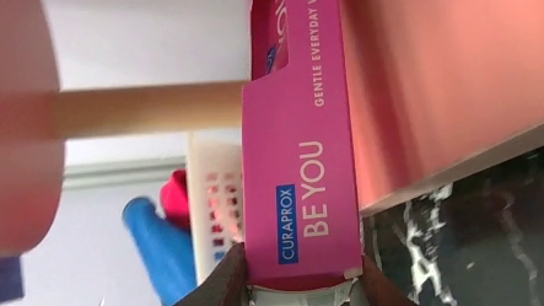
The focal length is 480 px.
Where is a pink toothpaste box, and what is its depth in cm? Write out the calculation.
Position in the image: (301, 223)
Edges: (242, 113), (347, 105)
Size in the image = √((347 - 242)² + (113 - 105)²) = 105 px
Actual size ≈ 3.0 cm
Distance = focal length × actual size / size in the image = 480 × 3.0 / 105 = 13.7 cm
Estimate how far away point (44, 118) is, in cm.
26.9
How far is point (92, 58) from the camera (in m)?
0.45
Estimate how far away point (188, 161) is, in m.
0.36
